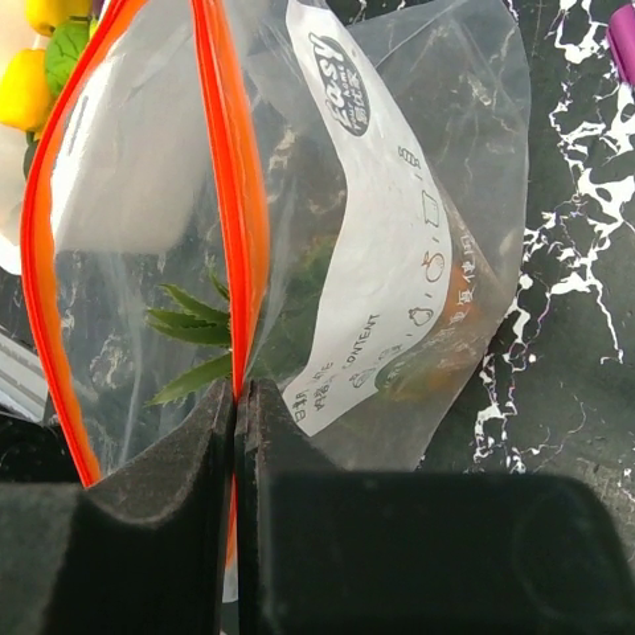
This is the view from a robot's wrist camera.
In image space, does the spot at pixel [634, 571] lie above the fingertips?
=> no
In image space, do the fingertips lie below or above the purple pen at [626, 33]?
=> below
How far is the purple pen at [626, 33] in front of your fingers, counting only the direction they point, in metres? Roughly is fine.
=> 0.21
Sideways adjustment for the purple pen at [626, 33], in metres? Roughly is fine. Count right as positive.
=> 0.19
